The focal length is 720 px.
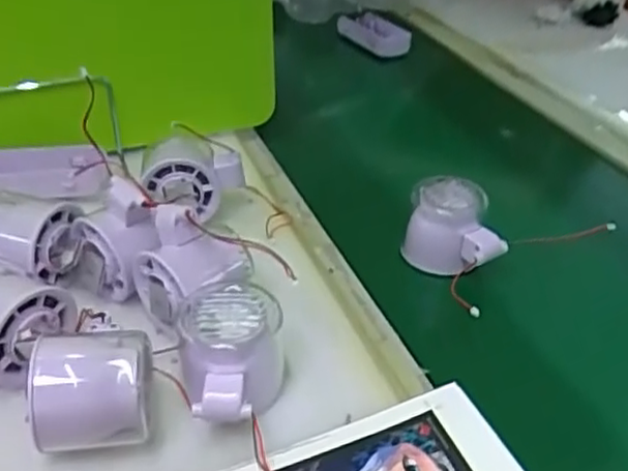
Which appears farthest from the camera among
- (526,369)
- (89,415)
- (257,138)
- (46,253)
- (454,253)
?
(257,138)

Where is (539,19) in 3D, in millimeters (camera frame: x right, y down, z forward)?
(319, -305, 1016)

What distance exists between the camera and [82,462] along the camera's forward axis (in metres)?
0.371

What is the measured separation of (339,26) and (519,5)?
10.18 inches

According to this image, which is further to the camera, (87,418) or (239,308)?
(239,308)

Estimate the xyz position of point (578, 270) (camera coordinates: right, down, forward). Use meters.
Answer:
(0.197, 0.026, 0.535)

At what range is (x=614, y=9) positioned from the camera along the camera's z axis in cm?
103.4

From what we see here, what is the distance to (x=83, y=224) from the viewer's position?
1.512 feet

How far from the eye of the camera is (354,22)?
3.463 feet

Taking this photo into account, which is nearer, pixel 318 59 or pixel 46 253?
pixel 46 253

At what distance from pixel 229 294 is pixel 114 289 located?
107 mm

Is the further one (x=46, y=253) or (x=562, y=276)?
(x=562, y=276)

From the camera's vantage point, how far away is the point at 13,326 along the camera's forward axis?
392 mm

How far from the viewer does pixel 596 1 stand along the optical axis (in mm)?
1025

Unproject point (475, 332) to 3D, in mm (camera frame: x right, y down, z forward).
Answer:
(131, 79, 586)

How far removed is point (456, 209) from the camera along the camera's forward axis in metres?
0.521

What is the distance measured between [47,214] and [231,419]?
193 millimetres

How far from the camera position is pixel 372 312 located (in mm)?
484

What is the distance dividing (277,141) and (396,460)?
445 millimetres

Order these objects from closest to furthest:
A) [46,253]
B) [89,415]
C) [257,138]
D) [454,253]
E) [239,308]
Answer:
[89,415] < [239,308] < [46,253] < [454,253] < [257,138]

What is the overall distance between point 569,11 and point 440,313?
2.100 ft

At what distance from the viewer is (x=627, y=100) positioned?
3.336 feet

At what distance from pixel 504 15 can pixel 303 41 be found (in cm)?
28.2
